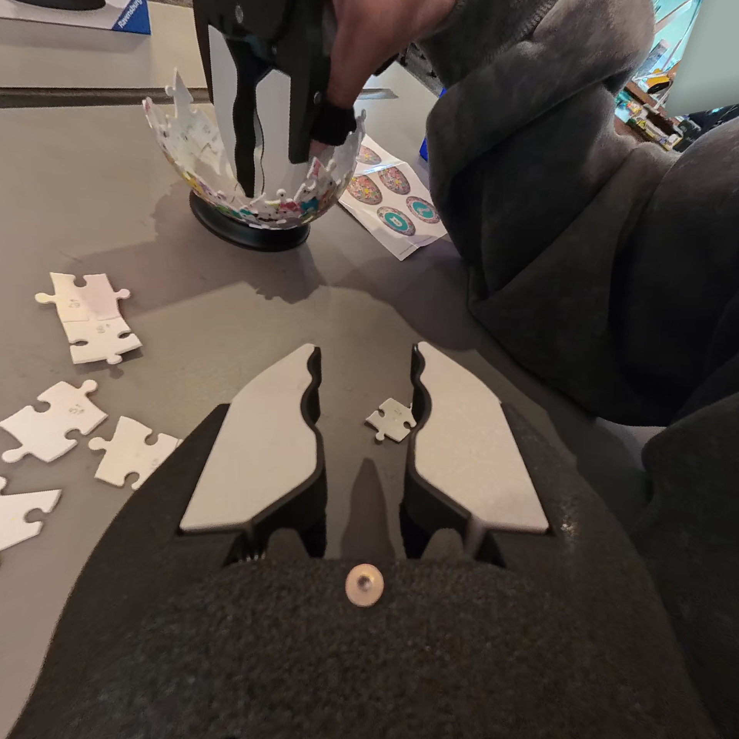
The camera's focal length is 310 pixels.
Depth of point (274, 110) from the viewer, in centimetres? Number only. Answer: 17.8
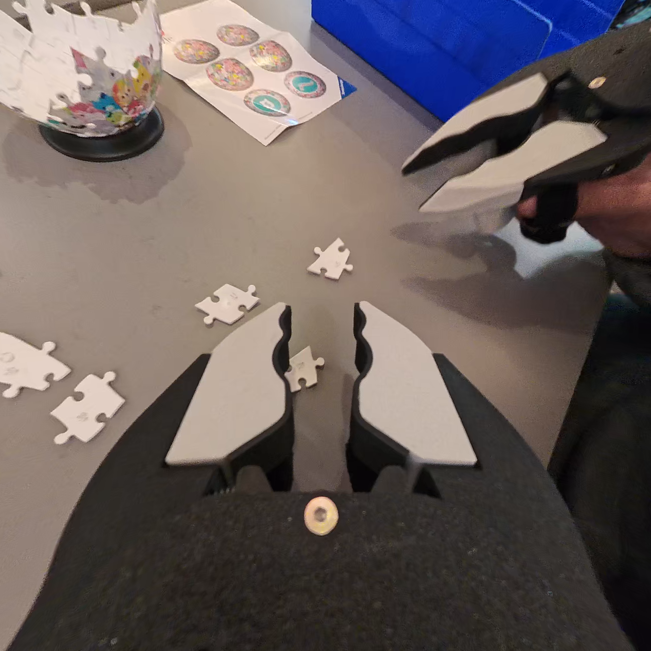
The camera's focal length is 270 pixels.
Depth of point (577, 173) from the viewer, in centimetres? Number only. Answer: 14.3
